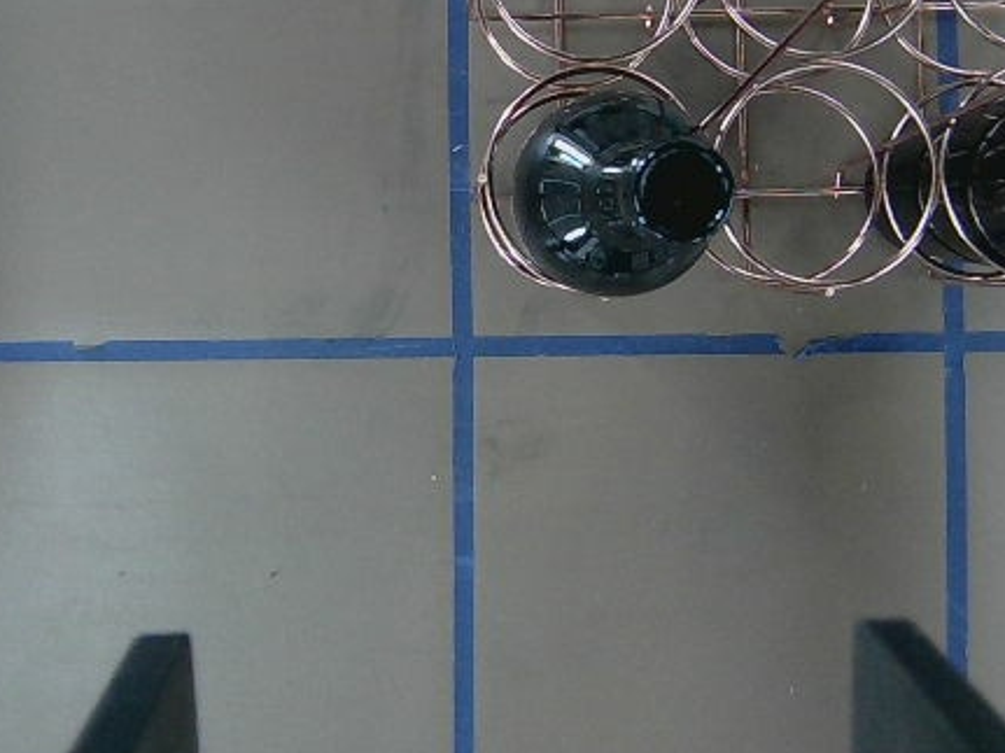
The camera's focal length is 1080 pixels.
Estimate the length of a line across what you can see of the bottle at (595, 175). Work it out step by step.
Real size: about 7.0 cm
Opposite edges: (544, 121), (685, 271)
Size in pixels = sqrt((685 - 544)^2 + (271 - 121)^2) = 206 px
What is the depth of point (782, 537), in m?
0.521
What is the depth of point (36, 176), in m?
0.529
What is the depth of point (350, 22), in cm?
52.8
